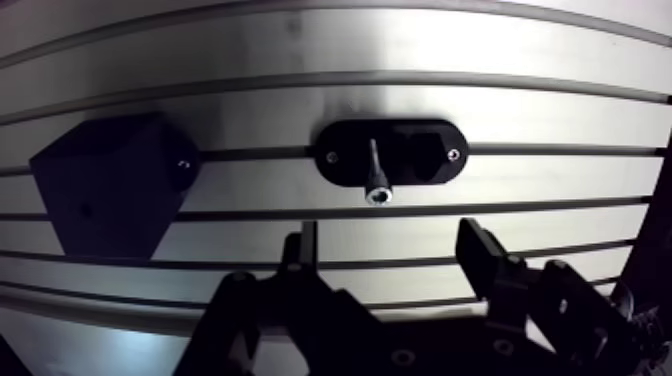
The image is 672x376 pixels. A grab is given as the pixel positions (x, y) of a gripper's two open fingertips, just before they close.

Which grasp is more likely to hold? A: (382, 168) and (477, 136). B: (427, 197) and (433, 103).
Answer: B

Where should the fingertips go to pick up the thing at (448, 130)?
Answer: [[389, 117], [392, 210]]

